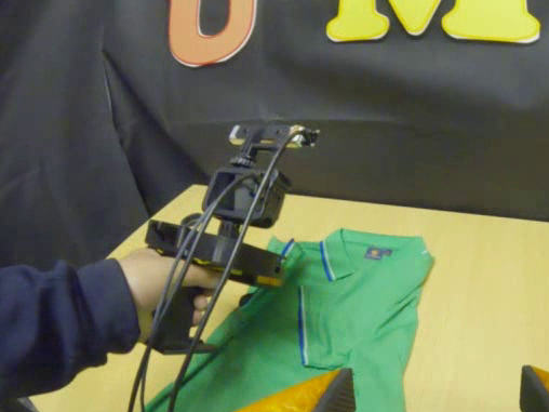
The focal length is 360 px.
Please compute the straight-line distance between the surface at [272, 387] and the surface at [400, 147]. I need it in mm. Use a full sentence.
The 3D distance between the surface at [272, 387] and the surface at [400, 147] comes to 475 millimeters.
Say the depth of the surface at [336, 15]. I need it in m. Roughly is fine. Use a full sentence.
The distance from the camera to the surface at [336, 15] is 0.52 meters.
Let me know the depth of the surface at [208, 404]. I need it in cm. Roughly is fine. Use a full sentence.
From the viewpoint of this photo, the surface at [208, 404] is 36 centimeters away.
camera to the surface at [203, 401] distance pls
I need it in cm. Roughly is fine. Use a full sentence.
From the viewpoint of this photo, the surface at [203, 401] is 37 centimeters away.
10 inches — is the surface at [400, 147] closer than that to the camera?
no
